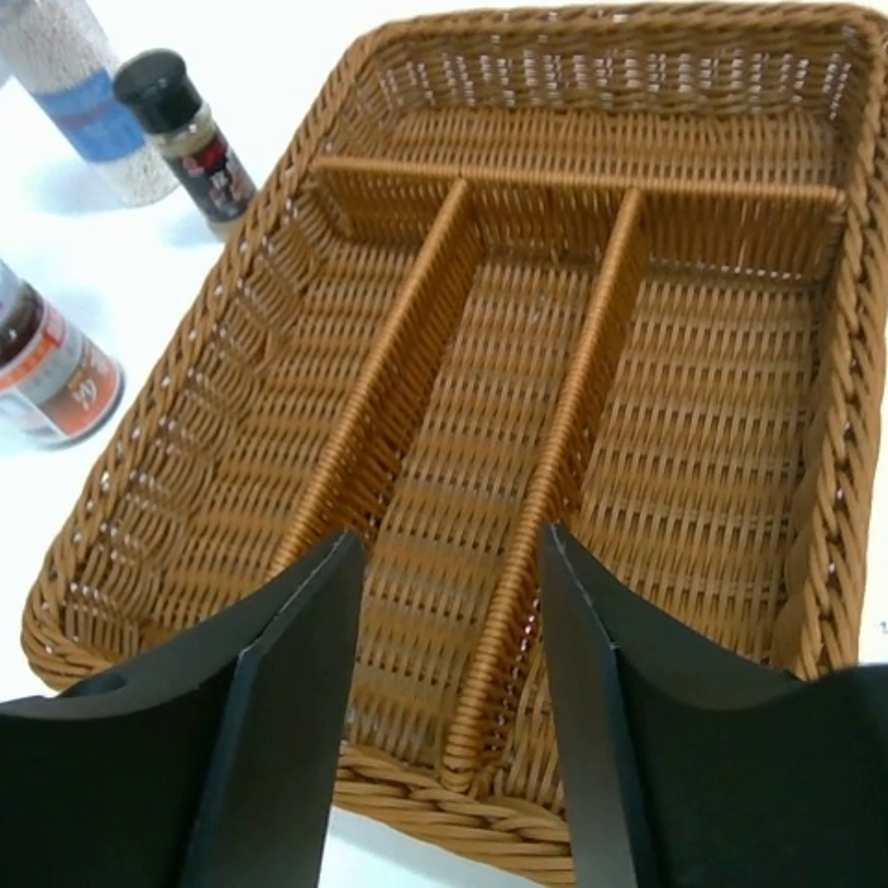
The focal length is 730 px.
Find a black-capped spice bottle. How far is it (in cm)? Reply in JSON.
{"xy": [150, 84], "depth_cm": 36.9}
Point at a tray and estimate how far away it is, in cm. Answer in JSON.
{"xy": [554, 269], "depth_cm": 37.3}
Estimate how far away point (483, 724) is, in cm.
23.8
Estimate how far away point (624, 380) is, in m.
0.333
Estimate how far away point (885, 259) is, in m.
0.269
